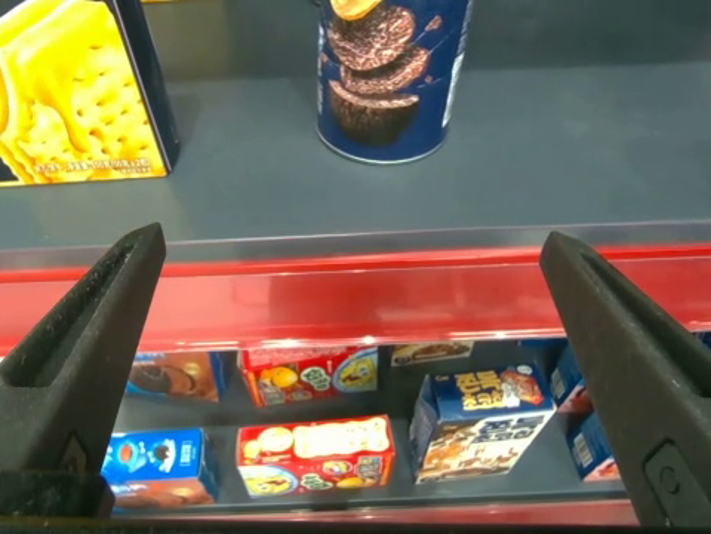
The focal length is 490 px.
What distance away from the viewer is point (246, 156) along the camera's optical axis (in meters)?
0.24

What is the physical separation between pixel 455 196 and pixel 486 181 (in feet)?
0.06

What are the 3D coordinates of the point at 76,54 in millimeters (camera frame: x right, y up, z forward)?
(-113, 86, 187)

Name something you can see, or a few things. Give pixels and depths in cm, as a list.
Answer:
- blue can (385, 74): 21.1 cm
- dark cracker box (5, 89): 19.2 cm

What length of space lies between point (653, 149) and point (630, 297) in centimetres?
19.0

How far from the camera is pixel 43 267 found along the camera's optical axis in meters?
0.20

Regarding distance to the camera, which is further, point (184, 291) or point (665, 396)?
point (184, 291)

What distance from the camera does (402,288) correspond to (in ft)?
0.71

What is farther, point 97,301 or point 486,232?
point 486,232

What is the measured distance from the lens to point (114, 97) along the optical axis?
20.1 cm

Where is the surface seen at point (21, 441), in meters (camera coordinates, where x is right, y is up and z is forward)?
(-0.049, -0.025, 0.066)

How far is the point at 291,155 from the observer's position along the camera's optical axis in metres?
0.24

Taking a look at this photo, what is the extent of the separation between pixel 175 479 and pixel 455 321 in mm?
266

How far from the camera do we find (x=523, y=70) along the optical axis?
29.7 centimetres

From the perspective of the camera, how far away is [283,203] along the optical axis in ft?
0.73

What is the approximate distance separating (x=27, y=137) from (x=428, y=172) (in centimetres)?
18.8

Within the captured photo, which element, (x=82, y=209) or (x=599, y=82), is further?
(x=599, y=82)

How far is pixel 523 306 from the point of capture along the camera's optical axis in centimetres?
22.6
